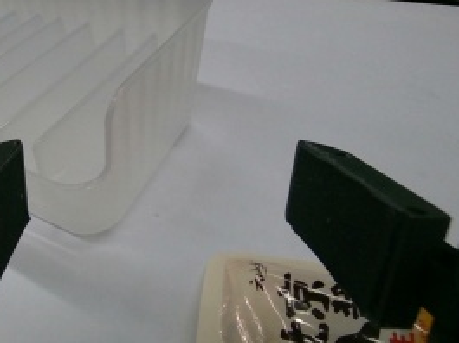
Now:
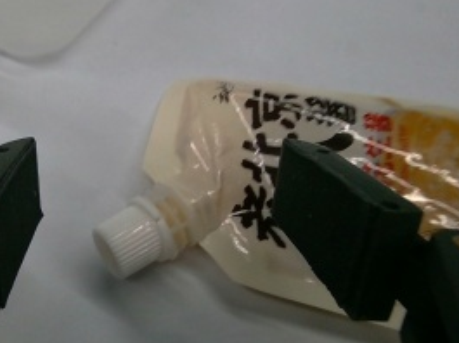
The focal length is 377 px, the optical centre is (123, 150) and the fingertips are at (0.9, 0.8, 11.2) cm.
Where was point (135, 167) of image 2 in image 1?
out of view
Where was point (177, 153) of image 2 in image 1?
[224, 339]
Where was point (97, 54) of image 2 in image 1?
[143, 228]
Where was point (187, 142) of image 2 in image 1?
[232, 328]
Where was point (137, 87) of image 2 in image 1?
[181, 262]
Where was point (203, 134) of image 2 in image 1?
[245, 321]
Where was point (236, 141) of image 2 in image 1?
[274, 331]
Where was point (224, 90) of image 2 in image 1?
[258, 275]
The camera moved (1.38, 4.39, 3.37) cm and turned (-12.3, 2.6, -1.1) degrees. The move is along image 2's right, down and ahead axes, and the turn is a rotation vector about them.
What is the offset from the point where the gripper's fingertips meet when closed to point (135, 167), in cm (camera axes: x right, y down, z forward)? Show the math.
Same point in image 1: out of view, so can't triangulate
Estimated depth ≈ 14.6 cm
Right of the camera = (x - centre x) · depth / focal length = (135 - 123) · 14.6 / 377 = 0.5 cm
Down from the camera = (y - centre y) · depth / focal length = (167 - 150) · 14.6 / 377 = 0.7 cm
Offset = (right, down, depth) - fingertips = (0.5, 0.7, 14.6) - (0.9, 0.8, 11.2) = (-0.4, -0.1, 3.4) cm
Would the fingertips close on that exact spot? no
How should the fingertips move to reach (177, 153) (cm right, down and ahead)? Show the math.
Same point in image 1: (224, 339)
Lens distortion: small
Without the rotation = (224, 339) rotated by (12.3, -2.6, 1.1) degrees = (196, 246)
Shift in y = 246 - 153 = 93 px
Pixels from centre = 246 - 150 = 96 px
Depth = (focal length · move down - pixels from centre · move ahead) / shift = (377 · 4.39 - 96 · 3.37) / 93 = (1655.03 - 323.52) / 93 = 1331.51 / 93 = 14.3 cm
Right of the camera = (x - centre x) · depth / focal length = (177 - 123) · 14.3 / 377 = 2.0 cm
Down from the camera = (y - centre y) · depth / focal length = (153 - 150) · 14.3 / 377 = 0.1 cm
Offset = (right, down, depth) - fingertips = (2.0, 0.1, 14.3) - (0.9, 0.8, 11.2) = (1.1, -0.7, 3.1) cm
Would the fingertips close on that exact spot? no
